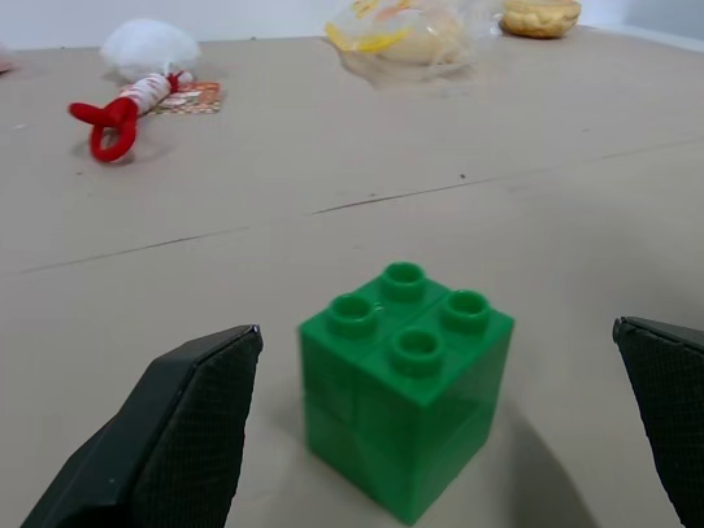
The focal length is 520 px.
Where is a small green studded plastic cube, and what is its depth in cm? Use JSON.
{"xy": [405, 383], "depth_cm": 8.9}
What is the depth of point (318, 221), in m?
0.21
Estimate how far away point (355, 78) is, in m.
0.40
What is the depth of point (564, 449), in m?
0.12
